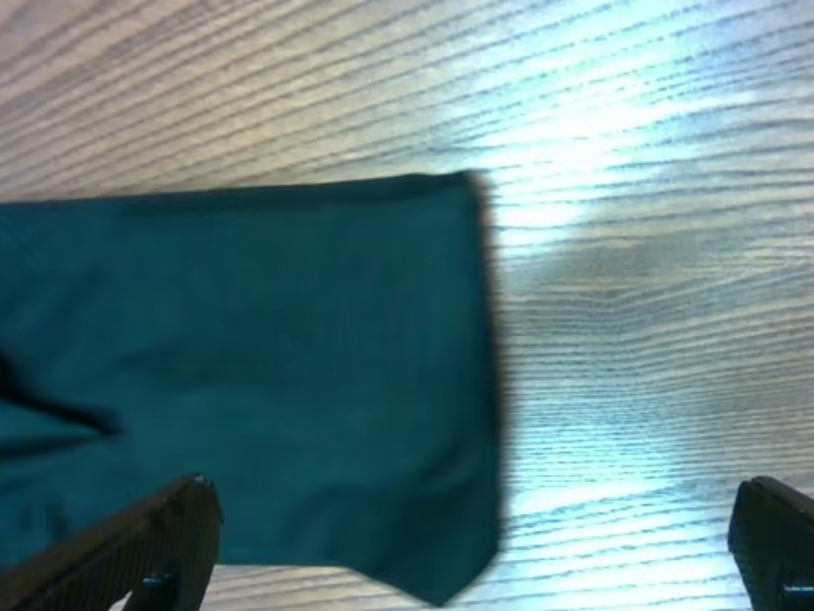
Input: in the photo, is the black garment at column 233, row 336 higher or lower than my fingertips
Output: higher
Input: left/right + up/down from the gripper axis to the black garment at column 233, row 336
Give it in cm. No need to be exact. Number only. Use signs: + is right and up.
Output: -13, -6
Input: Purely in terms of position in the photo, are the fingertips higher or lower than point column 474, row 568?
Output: higher
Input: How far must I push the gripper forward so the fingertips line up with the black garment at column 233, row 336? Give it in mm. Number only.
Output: 179
